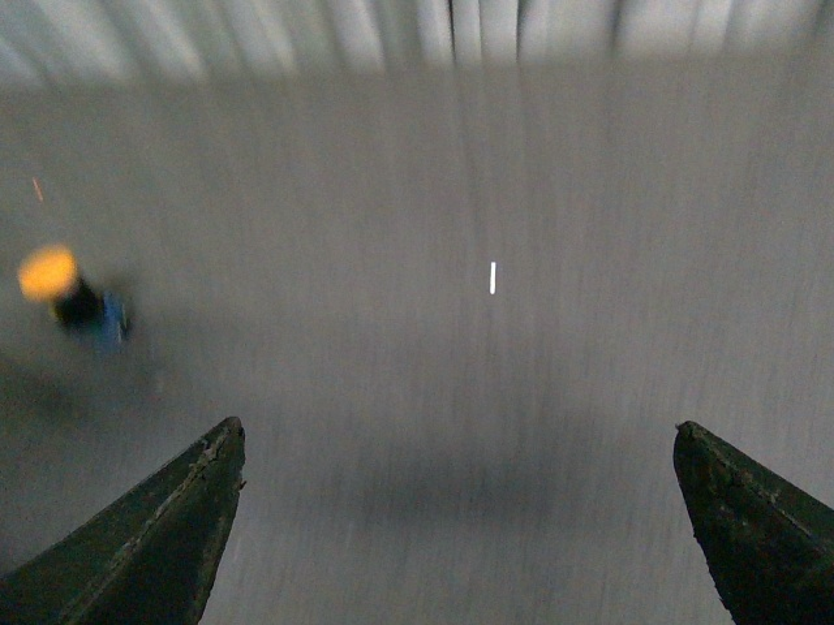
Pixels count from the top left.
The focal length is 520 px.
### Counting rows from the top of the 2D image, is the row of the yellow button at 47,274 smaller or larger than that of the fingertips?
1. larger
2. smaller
2

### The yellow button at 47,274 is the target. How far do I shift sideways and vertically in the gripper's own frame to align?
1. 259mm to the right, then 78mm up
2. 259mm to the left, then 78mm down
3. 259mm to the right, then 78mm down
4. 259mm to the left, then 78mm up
2

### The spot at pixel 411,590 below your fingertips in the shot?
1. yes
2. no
1

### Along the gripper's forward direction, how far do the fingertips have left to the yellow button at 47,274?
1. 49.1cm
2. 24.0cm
2

